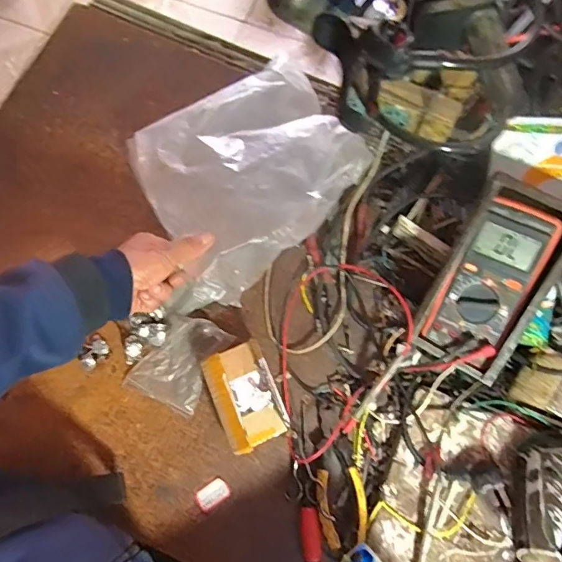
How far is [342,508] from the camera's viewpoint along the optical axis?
22.29 inches

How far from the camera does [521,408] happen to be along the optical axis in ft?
1.893

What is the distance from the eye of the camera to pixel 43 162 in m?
0.671

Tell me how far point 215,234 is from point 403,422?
1.022 ft

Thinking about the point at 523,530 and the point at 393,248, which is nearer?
the point at 523,530

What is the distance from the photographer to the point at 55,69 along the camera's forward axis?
2.277 feet

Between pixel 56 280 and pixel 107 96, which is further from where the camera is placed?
pixel 107 96

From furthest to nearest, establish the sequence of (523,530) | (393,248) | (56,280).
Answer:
(393,248) > (523,530) > (56,280)

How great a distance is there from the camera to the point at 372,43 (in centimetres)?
32.0

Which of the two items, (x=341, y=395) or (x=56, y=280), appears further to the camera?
(x=341, y=395)

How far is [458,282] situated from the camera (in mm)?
548

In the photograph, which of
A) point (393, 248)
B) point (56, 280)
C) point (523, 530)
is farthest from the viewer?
point (393, 248)

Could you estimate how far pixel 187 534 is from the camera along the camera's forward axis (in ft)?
1.840

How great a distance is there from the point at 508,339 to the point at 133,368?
0.437 metres

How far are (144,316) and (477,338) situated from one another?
0.391m

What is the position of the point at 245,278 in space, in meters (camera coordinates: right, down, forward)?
(-0.044, -0.003, 0.604)

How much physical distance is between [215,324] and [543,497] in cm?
40.9

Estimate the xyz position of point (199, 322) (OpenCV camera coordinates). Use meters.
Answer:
(-0.101, 0.052, 0.604)

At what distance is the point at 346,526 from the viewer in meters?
0.556

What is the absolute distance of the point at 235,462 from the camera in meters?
0.581

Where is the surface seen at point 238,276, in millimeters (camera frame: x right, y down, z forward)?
(-52, -5, 591)

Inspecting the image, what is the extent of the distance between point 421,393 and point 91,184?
1.668 feet

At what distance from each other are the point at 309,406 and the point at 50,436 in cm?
31.2
